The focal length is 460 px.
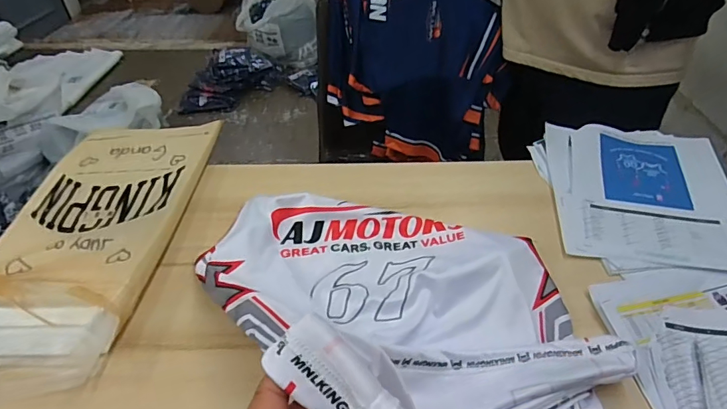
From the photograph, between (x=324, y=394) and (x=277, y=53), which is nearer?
(x=324, y=394)

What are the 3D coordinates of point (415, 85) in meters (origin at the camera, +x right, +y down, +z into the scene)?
(0.126, -0.278, 1.079)

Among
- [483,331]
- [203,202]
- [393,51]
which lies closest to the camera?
[483,331]

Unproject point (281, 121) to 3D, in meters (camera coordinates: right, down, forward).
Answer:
(-0.388, -0.398, 2.239)

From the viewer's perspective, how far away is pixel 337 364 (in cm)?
23.0

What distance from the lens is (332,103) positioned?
116.2 centimetres

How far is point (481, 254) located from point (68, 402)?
1.553 feet

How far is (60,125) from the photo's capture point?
1800 millimetres

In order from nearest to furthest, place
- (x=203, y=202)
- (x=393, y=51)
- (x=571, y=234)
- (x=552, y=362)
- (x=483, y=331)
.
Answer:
(x=552, y=362)
(x=483, y=331)
(x=571, y=234)
(x=203, y=202)
(x=393, y=51)

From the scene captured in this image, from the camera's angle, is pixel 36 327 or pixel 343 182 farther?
pixel 343 182

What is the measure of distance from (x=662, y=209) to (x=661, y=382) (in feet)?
0.891

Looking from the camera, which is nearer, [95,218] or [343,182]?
[95,218]

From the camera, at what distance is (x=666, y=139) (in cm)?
74.1

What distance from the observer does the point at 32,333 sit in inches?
20.85

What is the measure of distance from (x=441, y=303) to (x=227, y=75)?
2181mm

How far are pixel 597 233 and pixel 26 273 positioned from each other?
28.45 inches

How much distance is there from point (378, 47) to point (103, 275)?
776 millimetres

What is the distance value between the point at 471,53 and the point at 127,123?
4.806 ft

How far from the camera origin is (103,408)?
1.573 ft

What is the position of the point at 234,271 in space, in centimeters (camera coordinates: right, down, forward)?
(-14.7, 7.7, 53.7)

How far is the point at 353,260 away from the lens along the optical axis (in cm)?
59.1

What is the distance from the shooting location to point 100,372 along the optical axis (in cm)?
50.4

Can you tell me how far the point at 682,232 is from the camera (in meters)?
0.597
